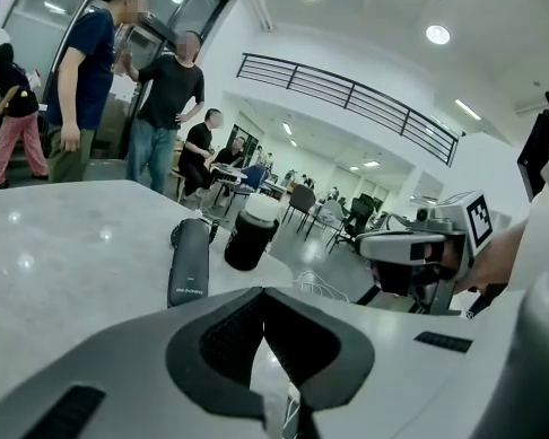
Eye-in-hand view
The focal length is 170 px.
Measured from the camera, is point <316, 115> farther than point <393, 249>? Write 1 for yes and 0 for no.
1
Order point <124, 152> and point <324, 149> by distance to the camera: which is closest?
Point <124, 152>
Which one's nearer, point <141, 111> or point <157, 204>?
Point <157, 204>
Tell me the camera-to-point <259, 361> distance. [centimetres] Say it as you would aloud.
Nineteen centimetres
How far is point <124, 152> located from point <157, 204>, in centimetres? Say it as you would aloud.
Three hundred twenty-two centimetres
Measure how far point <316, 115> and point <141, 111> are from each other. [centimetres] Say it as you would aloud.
Three hundred thirty-six centimetres
